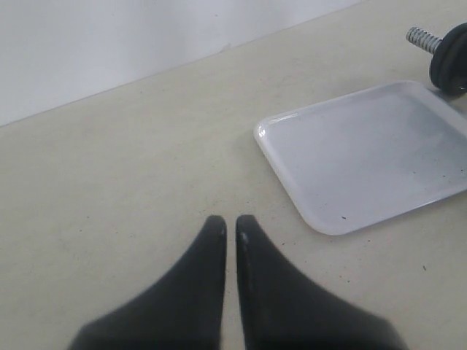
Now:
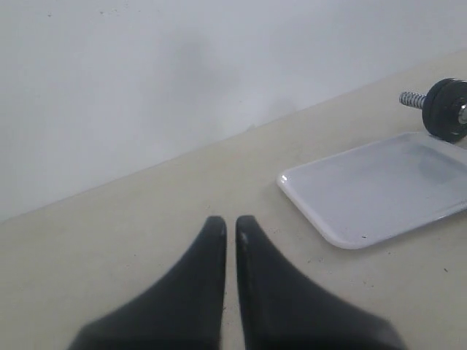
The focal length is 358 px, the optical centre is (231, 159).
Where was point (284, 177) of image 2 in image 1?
[262, 129]
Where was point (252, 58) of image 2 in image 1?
out of view
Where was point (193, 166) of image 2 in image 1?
[157, 97]
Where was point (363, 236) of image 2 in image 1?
[343, 217]
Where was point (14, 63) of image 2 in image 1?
out of view
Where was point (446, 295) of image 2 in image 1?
[422, 299]
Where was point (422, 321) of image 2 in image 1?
[395, 329]
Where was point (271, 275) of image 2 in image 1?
on the gripper
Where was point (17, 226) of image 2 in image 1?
out of view
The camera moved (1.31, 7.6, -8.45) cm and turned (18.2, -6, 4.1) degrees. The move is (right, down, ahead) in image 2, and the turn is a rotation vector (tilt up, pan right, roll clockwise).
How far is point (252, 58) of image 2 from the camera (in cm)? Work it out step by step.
Same point in image 1: out of view, so can't triangulate
Depth ≈ 67.9 cm
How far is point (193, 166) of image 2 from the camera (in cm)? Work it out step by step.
Same point in image 1: (157, 97)
Lens distortion: small
Corrected for the turn = (157, 97) rotated by (-18.2, 6, -4.1) degrees = (196, 216)
Parallax in y = 216 - 166 = 50 px
Pixels from centre = 216 - 159 = 57 px
Depth = (focal length · move down - pixels from centre · move ahead) / parallax = (358 · 7.6 - 57 · (-8.45)) / 50 = (2720.8 - (-481.65)) / 50 = 3202.45 / 50 = 64.0 cm
